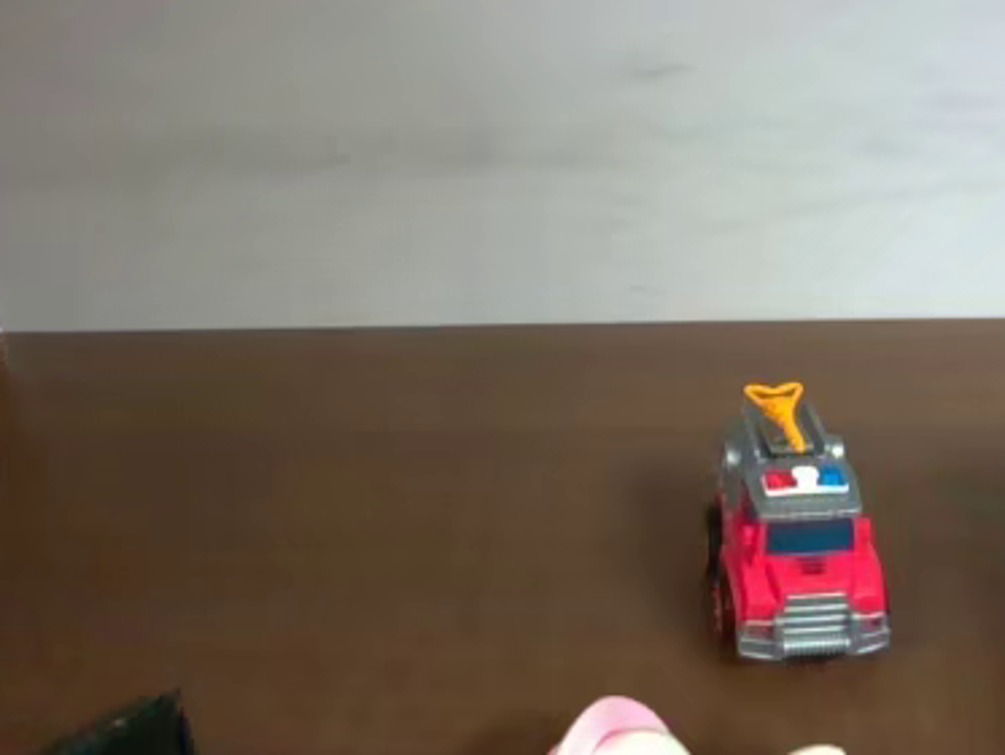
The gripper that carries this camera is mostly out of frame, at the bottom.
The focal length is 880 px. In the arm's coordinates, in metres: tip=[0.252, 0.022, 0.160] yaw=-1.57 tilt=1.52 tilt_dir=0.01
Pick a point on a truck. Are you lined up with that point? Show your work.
Truck: pixel (793, 564)
Spot straight below the gripper: below the picture
Error right in the picture ≈ 0.059 m
Error up in the picture ≈ 0.194 m
Picture right, in the arm's axes = (cos(yaw), sin(yaw)) = (cos(-1.57), sin(-1.57)) = (0.001, -1.000)
Picture up, in the arm's axes = (-sin(yaw), cos(yaw)) = (1.000, 0.001)
Move = error right × picture right + error up × picture up = 0.059 × (0.001, -1.000) + 0.194 × (1.000, 0.001) = (0.194, -0.059) m
New position = tip + move = (0.252, 0.022) + (0.194, -0.059) = (0.446, -0.037) m
Length of the move = √(0.194² + (-0.059)²) = 0.203 m
Lined up (within 0.02 m)? 0.203 ≥ 0.02, so no
